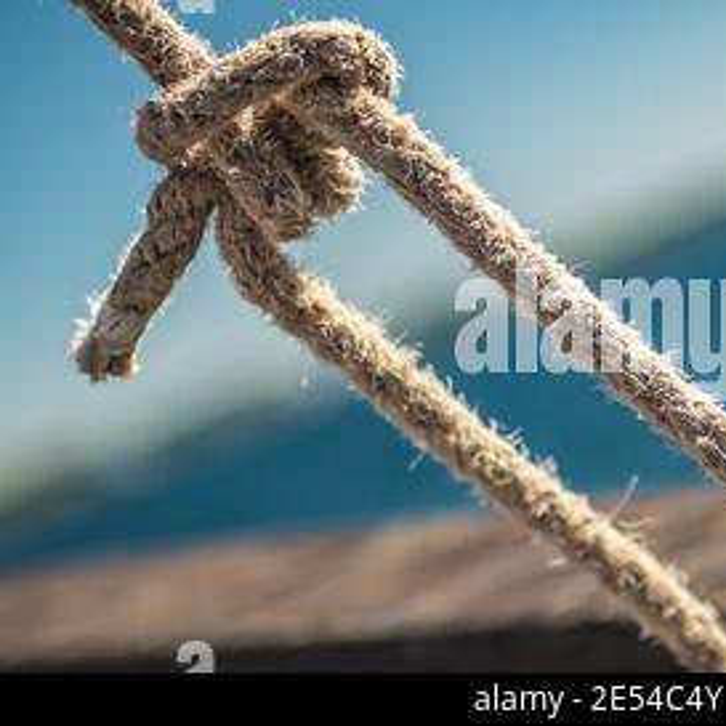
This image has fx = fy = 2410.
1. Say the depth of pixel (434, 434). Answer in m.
Somewhere near 0.492 meters.
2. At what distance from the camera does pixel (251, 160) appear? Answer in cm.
The camera is 44.4 centimeters from pixel (251, 160).
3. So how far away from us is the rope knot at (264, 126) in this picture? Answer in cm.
It's about 44.6 centimeters away.
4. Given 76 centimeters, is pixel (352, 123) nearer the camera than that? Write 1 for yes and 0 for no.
1
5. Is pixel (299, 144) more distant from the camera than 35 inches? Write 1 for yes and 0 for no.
0
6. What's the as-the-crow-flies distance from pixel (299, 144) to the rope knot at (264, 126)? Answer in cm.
Close to 0.7 centimeters.
